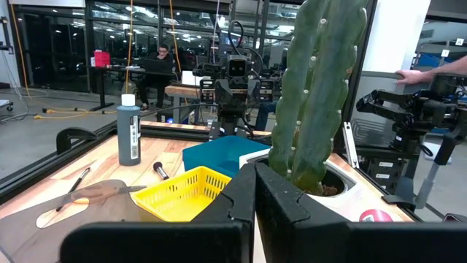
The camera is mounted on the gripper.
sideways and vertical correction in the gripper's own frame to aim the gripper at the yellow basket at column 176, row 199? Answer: 0.113 metres left / 0.193 metres down.
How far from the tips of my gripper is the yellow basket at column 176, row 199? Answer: Approx. 0.335 metres.
